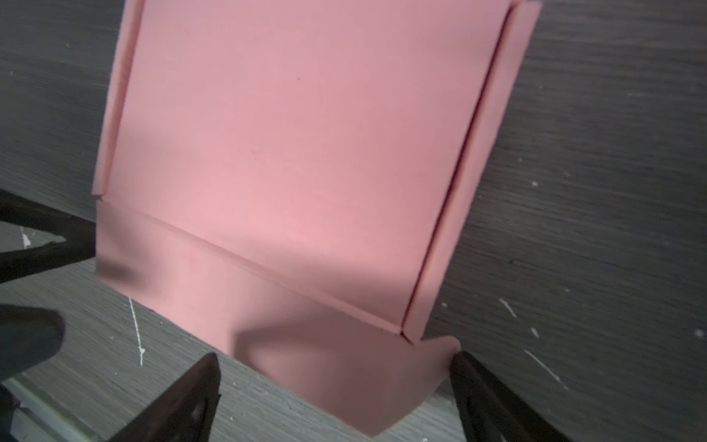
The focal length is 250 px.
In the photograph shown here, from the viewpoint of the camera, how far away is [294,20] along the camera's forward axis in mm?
88

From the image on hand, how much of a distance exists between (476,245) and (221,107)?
0.120m

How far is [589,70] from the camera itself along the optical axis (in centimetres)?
9.9

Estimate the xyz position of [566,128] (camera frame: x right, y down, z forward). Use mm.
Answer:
(93, -36, 101)

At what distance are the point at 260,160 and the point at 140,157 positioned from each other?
0.060 metres

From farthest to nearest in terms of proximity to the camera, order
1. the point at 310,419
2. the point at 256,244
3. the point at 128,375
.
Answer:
the point at 128,375 → the point at 310,419 → the point at 256,244

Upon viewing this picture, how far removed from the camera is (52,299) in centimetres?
18.9

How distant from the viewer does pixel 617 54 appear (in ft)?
0.317

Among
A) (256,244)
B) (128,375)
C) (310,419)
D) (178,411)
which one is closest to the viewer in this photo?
(178,411)

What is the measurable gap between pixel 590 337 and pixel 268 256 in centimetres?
13.2

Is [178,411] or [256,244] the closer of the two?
[178,411]

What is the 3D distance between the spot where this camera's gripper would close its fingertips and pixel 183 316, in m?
0.068

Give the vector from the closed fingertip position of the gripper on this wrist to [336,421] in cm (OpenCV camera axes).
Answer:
(0.1, 4.6, 3.4)

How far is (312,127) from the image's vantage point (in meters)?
0.087

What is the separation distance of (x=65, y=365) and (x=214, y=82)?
0.236m

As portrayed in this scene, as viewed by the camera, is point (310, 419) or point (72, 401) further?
point (72, 401)

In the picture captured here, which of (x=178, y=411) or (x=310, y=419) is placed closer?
(x=178, y=411)

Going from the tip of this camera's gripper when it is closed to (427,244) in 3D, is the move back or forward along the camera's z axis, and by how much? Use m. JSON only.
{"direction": "back", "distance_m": 0.017}

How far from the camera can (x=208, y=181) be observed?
9.9cm

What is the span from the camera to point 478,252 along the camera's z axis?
110 mm

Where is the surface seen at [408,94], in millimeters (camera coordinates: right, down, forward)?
(22, -38, 79)

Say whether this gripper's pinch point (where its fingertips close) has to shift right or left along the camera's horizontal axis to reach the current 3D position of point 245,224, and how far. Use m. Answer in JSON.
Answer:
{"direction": "left", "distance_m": 0.034}

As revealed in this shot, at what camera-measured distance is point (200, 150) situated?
3.92 inches

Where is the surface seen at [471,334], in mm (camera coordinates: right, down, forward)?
(60, 47, 111)

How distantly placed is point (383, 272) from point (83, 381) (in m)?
0.243

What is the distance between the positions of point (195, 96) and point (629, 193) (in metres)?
0.174

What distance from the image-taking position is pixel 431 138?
0.077 metres
